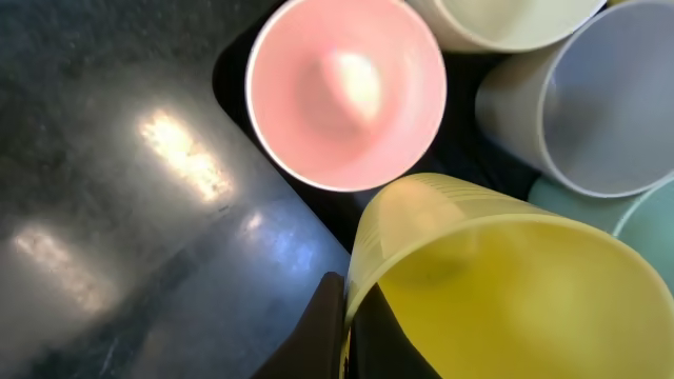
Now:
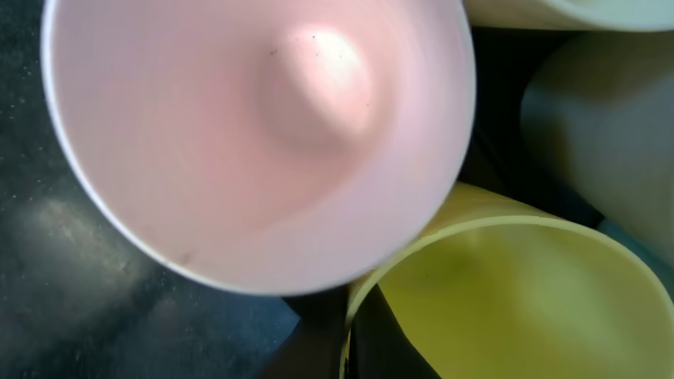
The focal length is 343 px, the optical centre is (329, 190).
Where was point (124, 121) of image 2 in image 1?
[262, 100]
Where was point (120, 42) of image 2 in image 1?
[265, 61]
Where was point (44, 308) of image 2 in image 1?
[127, 262]
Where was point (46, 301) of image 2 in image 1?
[129, 255]
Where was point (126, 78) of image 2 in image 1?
[265, 79]
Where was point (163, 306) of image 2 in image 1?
[219, 258]
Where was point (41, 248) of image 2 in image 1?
[131, 213]
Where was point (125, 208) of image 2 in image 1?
[265, 143]
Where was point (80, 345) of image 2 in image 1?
[151, 292]
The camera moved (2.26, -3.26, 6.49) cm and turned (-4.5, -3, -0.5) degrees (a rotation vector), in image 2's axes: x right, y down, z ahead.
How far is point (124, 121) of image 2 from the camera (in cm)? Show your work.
In image 1: (262, 100)
Lens distortion: small
Corrected for the turn = (262, 100) rotated by (4.5, 3, 0.5) degrees = (280, 71)
Disparity in x = 280 - 124 = 156 px
Pixels from centre = 280 - 329 = -49 px
Depth = (focal length * move right - pixels from centre * move ahead) / disparity = (343 * 2.26 - (-49) * 6.49) / 156 = (775.18 - (-318.01)) / 156 = 1093.19 / 156 = 7.0 cm
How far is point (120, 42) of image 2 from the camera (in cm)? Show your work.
In image 1: (265, 61)
Lens distortion: small
Corrected for the turn = (265, 61) rotated by (4.5, 3, 0.5) degrees = (283, 30)
Disparity in x = 283 - 120 = 163 px
Pixels from centre = 283 - 329 = -46 px
Depth = (focal length * move right - pixels from centre * move ahead) / disparity = (343 * 2.26 - (-46) * 6.49) / 163 = (775.18 - (-298.54)) / 163 = 1073.72 / 163 = 6.6 cm
